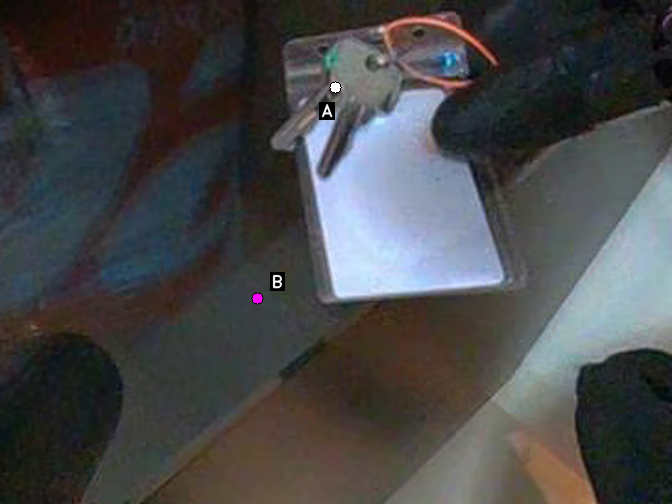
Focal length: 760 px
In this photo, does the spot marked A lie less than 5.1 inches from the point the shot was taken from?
no
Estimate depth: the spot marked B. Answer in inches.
9.3 inches
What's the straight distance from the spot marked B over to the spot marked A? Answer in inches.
3.1 inches
